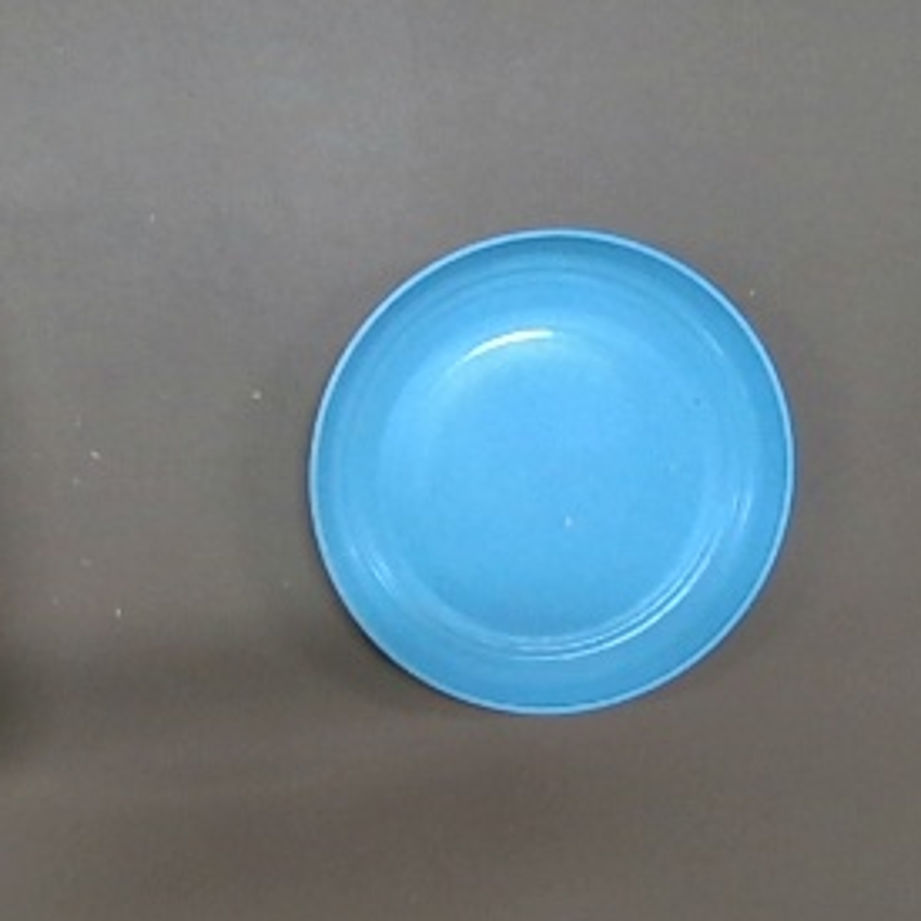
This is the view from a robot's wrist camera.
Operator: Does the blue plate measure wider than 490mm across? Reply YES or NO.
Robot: NO
